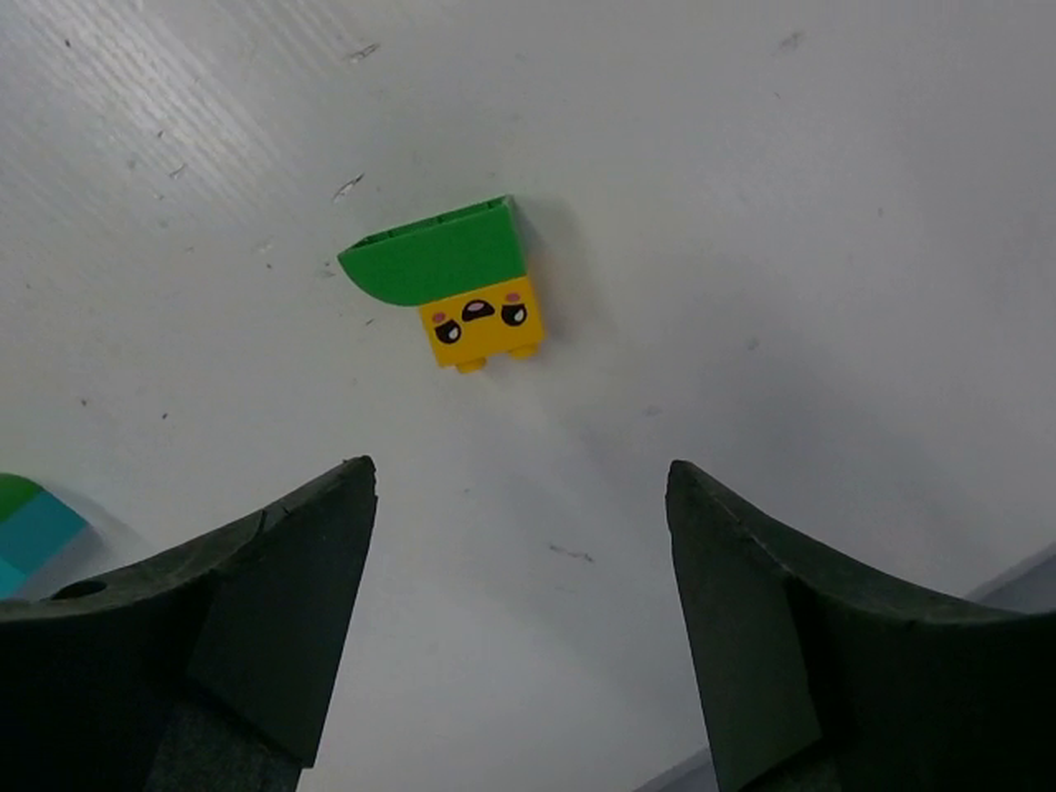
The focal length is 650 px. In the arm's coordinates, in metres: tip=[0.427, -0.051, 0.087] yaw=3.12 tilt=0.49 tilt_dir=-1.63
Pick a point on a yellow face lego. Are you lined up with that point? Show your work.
Yellow face lego: at (489, 320)
Where the gripper would land: (522, 366)
Gap right in the image ~ -0.008 m
Gap up in the image ~ 0.024 m
Image right, in the arm's axes = (cos(yaw), sin(yaw)) = (cos(3.12), sin(3.12)) = (-1.000, 0.022)
Image up, in the arm's axes = (-sin(yaw), cos(yaw)) = (-0.022, -1.000)
Move = gap right * image right + gap up * image up = -0.008 * (-1.000, 0.022) + 0.024 * (-0.022, -1.000) = (0.007, -0.024) m
Goal = tip + move = (0.427, -0.051) + (0.007, -0.024) = (0.434, -0.075) m
Length of the move = sqrt(0.007**2 + (-0.024)**2) = 0.025 m
Lined up (within 0.02 m)? 0.025 >= 0.02, so no
